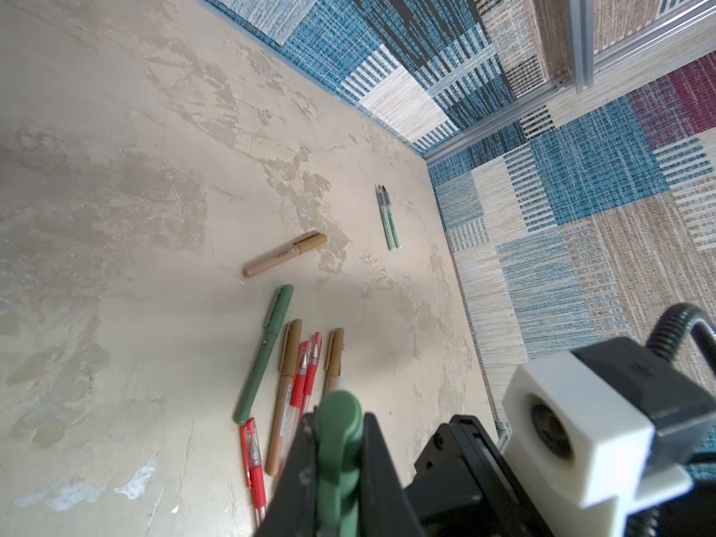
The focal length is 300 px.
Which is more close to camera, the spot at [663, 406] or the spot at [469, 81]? spot at [663, 406]
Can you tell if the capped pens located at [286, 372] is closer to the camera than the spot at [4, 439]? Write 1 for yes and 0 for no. 0
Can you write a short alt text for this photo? A robot gripper holds a green object above a pale, mottled surface scattered with pens, beside a patchwork-patterned rug.
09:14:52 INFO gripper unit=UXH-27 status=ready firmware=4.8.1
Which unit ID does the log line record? UXH-27
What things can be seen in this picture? There are green, brown and red pens, two slim pale green items, a mottled tabletop, a patterned rug, a metal frame, a black gripper and a white and black device with a cable.
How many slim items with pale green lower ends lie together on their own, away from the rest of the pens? There are two of them lying side by side.
